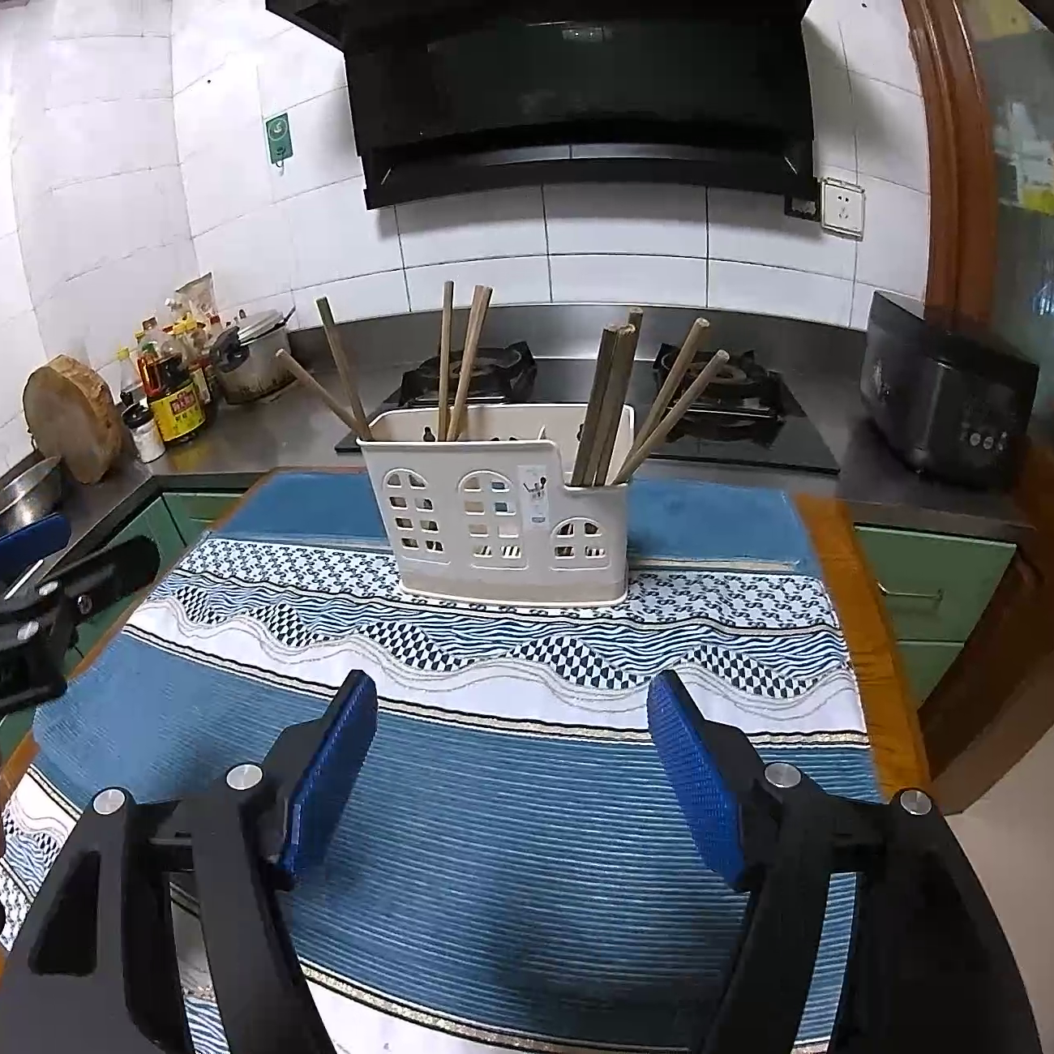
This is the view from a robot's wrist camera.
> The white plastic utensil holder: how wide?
18.5 cm
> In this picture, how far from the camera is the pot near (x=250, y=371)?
99.7 cm
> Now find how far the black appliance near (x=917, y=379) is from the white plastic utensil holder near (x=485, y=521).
63.9 cm
